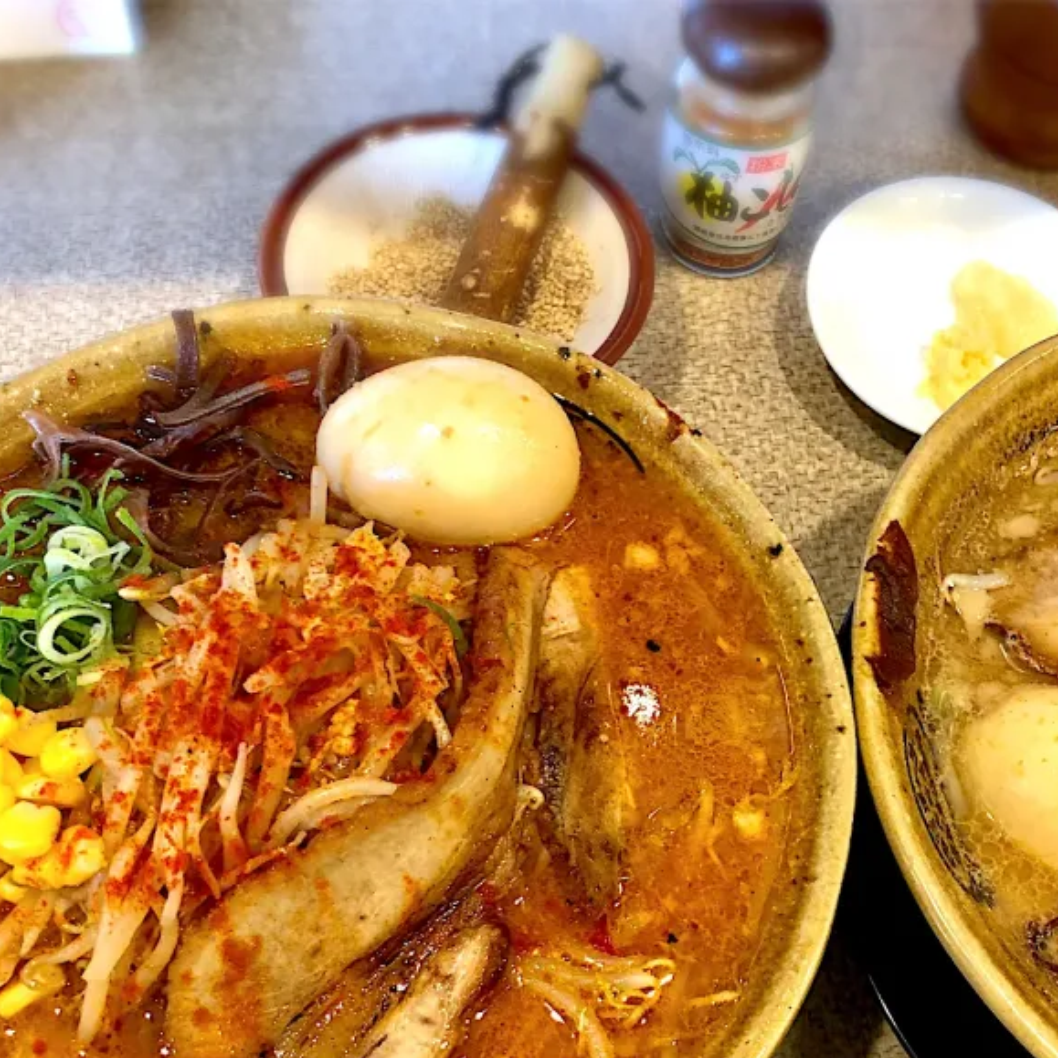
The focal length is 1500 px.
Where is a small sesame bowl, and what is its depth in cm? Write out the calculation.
Position in the image: (423, 227)
Edge pixels: (276, 198), (649, 267)
Size in the image = sqrt((649 - 276)^2 + (267 - 198)^2) = 379 px
Real size: about 11.2 cm
Distance = focal length * real size / size in the image = 1500 * 11.2 / 379 = 44.3 cm
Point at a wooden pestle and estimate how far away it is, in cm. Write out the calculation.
Position in the image: (523, 183)
Edge pixels: (476, 311), (581, 41)
Size in the image = sqrt((581 - 476)^2 + (311 - 41)^2) = 290 px
Real size: about 8.4 cm
Distance = focal length * real size / size in the image = 1500 * 8.4 / 290 = 43.4 cm
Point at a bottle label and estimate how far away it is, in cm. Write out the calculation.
Position in the image: (728, 189)
Edge pixels: (660, 174), (792, 203)
Size in the image = sqrt((792 - 660)^2 + (203 - 174)^2) = 135 px
Real size: about 3.9 cm
Distance = focal length * real size / size in the image = 1500 * 3.9 / 135 = 43.3 cm
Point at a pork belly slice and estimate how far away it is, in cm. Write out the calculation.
Position in the image: (368, 852)
Edge pixels: (196, 1053), (547, 578)
Size in the image = sqrt((547 - 196)^2 + (1053 - 578)^2) = 591 px
Real size: about 11.9 cm
Distance = focal length * real size / size in the image = 1500 * 11.9 / 591 = 30.2 cm
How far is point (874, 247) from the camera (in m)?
0.463
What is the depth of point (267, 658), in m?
0.311
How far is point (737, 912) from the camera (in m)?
0.320
